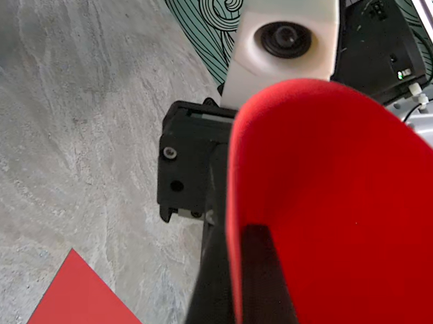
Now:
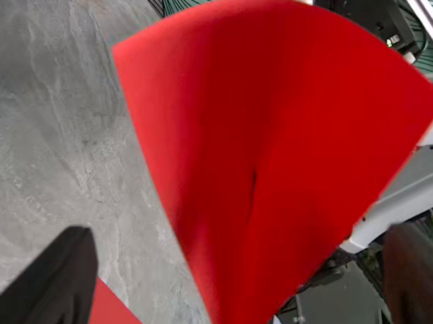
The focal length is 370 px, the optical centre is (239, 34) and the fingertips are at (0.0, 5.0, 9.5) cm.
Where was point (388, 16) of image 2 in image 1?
[402, 45]
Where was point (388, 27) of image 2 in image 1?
[401, 58]
